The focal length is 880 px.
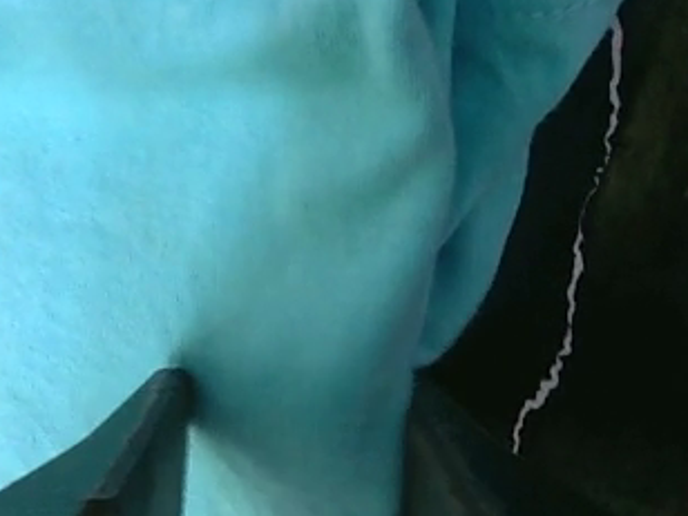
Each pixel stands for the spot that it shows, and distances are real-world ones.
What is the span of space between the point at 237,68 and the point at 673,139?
6.1cm

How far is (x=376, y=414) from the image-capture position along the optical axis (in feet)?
0.423

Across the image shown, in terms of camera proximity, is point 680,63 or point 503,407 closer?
point 680,63

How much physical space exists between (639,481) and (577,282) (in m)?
0.032

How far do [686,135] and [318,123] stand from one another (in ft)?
0.165

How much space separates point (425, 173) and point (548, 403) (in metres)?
0.048

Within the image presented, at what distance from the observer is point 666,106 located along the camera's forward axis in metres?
0.122

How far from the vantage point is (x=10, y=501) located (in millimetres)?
88

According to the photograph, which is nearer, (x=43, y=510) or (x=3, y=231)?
(x=43, y=510)

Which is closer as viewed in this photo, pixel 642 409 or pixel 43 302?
pixel 642 409

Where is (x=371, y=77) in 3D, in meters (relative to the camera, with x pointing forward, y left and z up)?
(0.114, -0.003, 0.023)

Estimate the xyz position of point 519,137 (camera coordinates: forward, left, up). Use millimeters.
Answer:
(122, -24, 17)

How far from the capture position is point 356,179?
12.0cm

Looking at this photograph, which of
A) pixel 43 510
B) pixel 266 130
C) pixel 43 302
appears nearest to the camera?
pixel 43 510

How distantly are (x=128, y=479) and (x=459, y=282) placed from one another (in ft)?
0.192

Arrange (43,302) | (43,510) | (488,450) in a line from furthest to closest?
(43,302), (488,450), (43,510)

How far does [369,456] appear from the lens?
13.1 centimetres

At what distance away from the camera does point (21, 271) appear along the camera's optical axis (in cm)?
16.1

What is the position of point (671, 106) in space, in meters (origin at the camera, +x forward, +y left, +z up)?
(0.121, -0.044, 0.021)

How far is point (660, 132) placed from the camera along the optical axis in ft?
0.403

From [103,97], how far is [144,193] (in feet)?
0.055

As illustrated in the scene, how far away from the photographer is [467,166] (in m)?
0.121

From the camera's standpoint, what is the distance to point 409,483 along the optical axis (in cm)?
12.0
